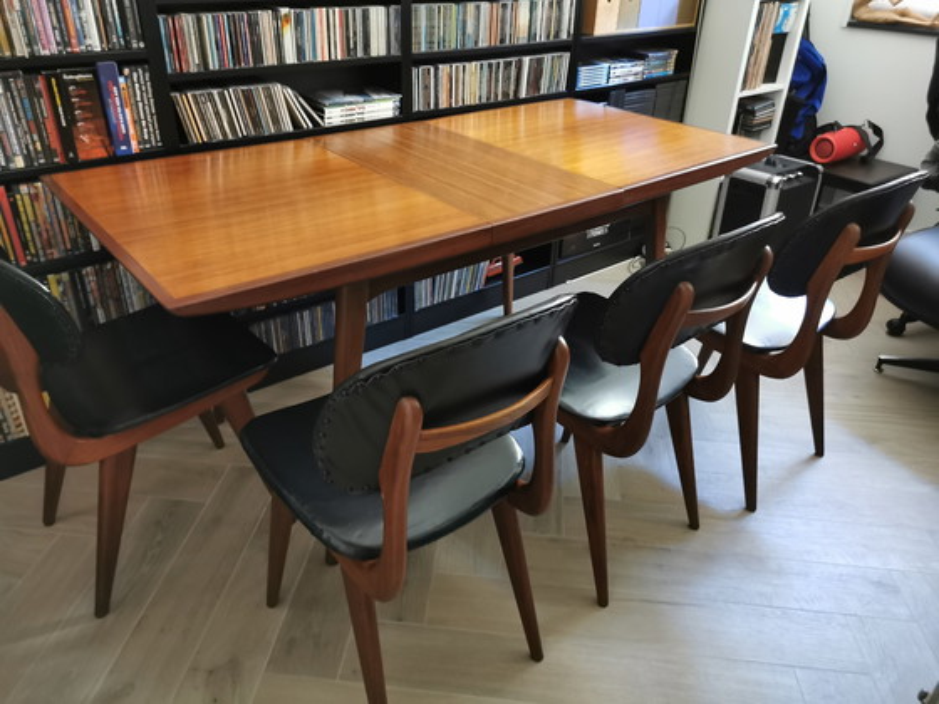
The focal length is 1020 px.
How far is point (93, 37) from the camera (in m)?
2.183
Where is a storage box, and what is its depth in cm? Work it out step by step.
Position in the image: (768, 193)
Edge pixels: (716, 210), (820, 175)
Apparent size = √((820 - 716)² + (210 - 175)²) = 110 px
True size ≈ 37.1 cm
Depth = focal length · true size / apparent size = 1020 · 37.1 / 110 = 344.0 cm
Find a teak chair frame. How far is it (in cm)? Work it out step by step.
Position in the image: (646, 409)
Edge pixels: (599, 604), (767, 248)
Apparent size = √((767 - 599)² + (604 - 248)²) = 394 px
True size ≈ 74.4 cm
Depth = focal length · true size / apparent size = 1020 · 74.4 / 394 = 192.6 cm
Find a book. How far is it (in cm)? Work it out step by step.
Position in the image: (114, 108)
Edge pixels: (104, 61), (124, 155)
Apparent size = √((124 - 104)² + (155 - 61)²) = 96 px
True size ≈ 21.3 cm
Depth = focal length · true size / apparent size = 1020 · 21.3 / 96 = 226.3 cm
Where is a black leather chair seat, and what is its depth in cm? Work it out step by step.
Position in the image: (363, 512)
Edge pixels: (255, 465), (507, 491)
Apparent size = √((507 - 255)² + (491 - 465)²) = 253 px
True size ≈ 42.7 cm
Depth = focal length · true size / apparent size = 1020 · 42.7 / 253 = 172.2 cm
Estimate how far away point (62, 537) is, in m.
2.230
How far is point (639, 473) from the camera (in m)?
2.482
